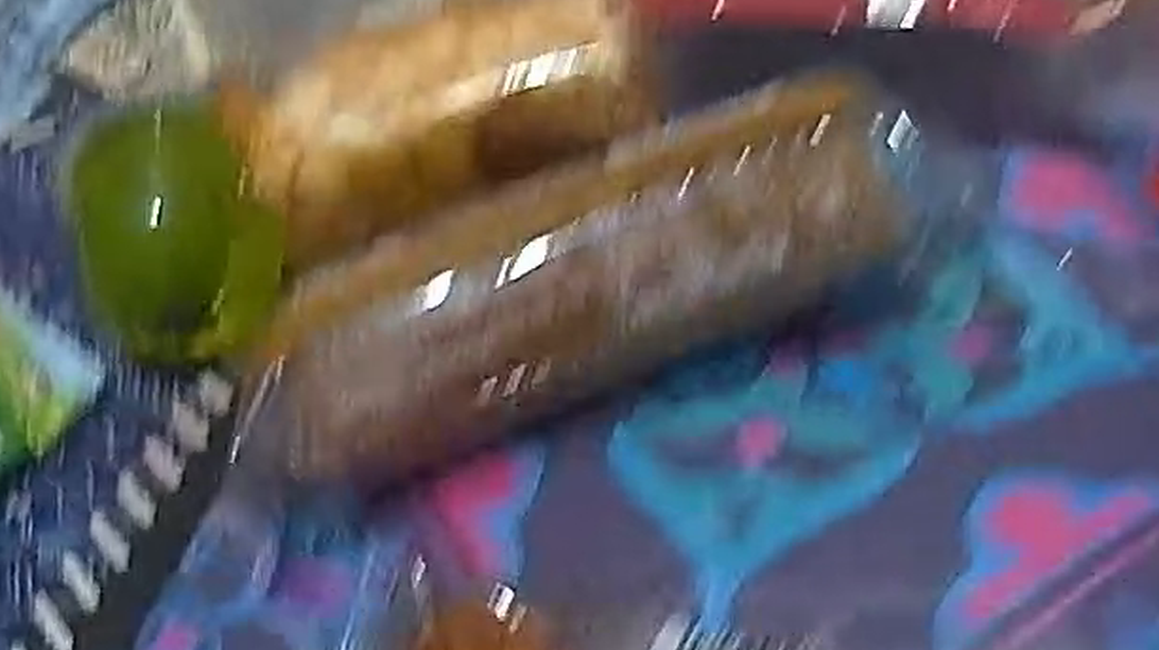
Question: If only the left half of the picture were kept, would the green round sweet seen at (x=174, y=244) be cropped out?
Answer: No.

Question: To tow the green round sweet seen at (x=174, y=244) toward the nearer side edge of the picture, do you pull it right?
Answer: No.

